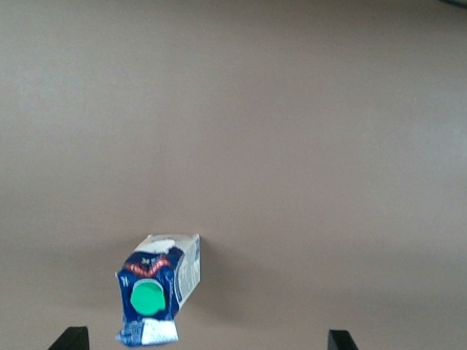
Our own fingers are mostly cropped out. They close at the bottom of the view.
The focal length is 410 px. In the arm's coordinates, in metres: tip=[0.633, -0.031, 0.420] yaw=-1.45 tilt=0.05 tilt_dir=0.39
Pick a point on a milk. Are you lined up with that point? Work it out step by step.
Milk: at (158, 291)
Going straight down, the gripper lands at: (233, 214)
Error right in the picture ~ -0.069 m
Error up in the picture ~ -0.052 m
Picture right, in the arm's axes = (cos(yaw), sin(yaw)) = (cos(-1.45), sin(-1.45)) = (0.121, -0.993)
Picture up, in the arm's axes = (-sin(yaw), cos(yaw)) = (0.993, 0.121)
Move = error right * picture right + error up * picture up = -0.069 * (0.121, -0.993) + (-0.052) * (0.993, 0.121) = (-0.060, 0.062) m
Target = tip + move = (0.633, -0.031) + (-0.060, 0.062) = (0.573, 0.031) m
Distance to move = sqrt((-0.060)**2 + 0.062**2) = 0.086 m
Lined up (within 0.02 m)? 0.086 >= 0.02, so no
